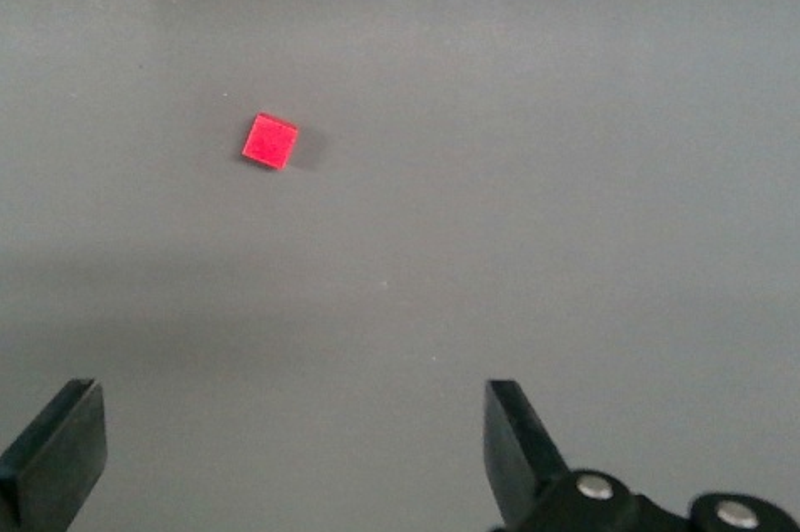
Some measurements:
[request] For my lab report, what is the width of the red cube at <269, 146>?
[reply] 3.9 cm or so.
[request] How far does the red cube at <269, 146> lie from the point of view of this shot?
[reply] Approximately 56.0 cm.
